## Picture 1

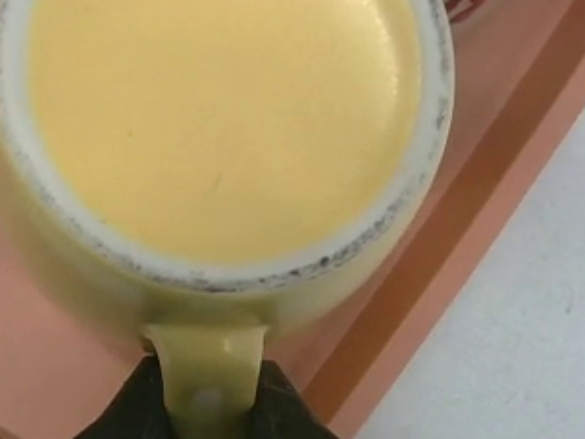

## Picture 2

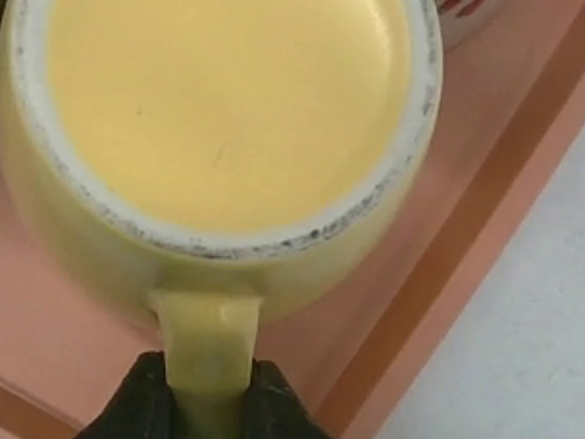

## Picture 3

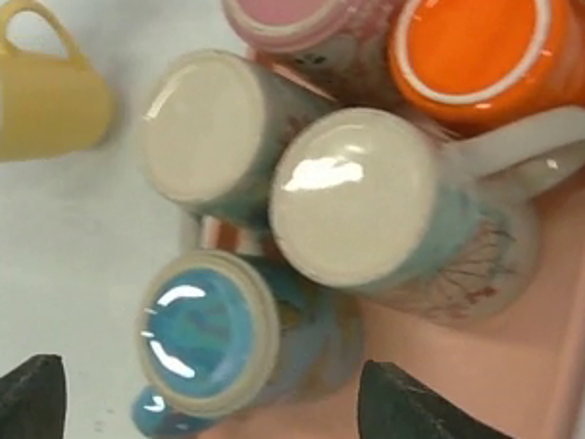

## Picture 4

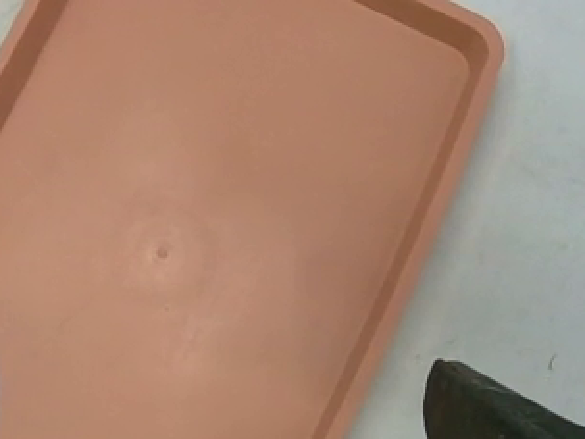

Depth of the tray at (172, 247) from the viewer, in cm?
37.4 cm
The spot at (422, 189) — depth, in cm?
38.2 cm
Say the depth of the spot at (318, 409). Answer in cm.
36.0 cm
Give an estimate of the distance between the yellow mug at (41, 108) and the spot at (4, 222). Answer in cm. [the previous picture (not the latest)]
15.2 cm
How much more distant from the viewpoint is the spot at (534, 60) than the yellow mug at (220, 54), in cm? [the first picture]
11.5 cm
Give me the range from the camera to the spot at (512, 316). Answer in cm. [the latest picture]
38.5 cm
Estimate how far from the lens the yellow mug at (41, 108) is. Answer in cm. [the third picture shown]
52.8 cm
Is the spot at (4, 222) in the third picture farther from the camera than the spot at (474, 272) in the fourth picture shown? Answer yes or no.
yes
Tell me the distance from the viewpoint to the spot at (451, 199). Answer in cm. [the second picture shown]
21.2 cm
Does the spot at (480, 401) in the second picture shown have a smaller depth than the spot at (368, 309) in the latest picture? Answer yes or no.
yes
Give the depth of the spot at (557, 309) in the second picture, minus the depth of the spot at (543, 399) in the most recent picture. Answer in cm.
-14.7 cm
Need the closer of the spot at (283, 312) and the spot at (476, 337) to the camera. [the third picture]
the spot at (283, 312)
